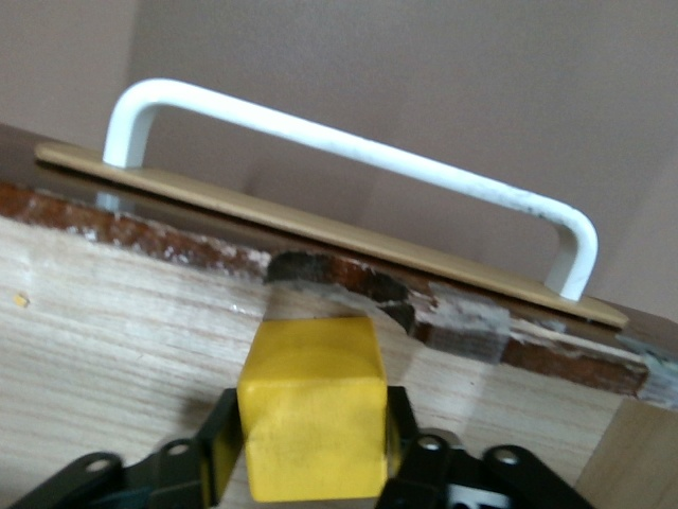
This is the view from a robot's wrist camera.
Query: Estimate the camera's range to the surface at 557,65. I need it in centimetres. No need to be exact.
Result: 26
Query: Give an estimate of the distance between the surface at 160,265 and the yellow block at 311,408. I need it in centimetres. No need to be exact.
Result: 9
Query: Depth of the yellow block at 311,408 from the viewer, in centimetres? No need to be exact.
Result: 13
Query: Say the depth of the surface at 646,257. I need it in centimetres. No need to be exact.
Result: 30
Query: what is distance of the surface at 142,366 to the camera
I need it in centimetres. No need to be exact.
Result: 18
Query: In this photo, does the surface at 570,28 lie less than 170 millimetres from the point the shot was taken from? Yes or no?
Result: no
